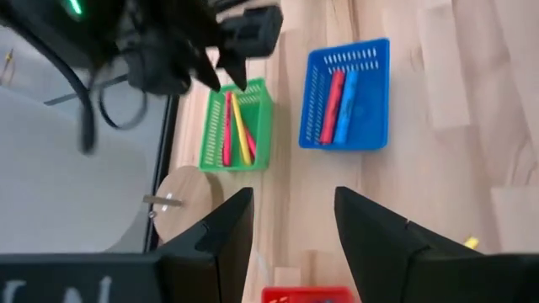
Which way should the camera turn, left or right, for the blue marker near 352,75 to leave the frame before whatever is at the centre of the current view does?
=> left
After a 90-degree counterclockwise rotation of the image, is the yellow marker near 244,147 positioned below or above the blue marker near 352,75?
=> below
